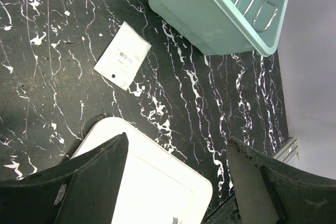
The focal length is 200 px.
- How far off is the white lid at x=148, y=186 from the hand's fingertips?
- 9.3 in
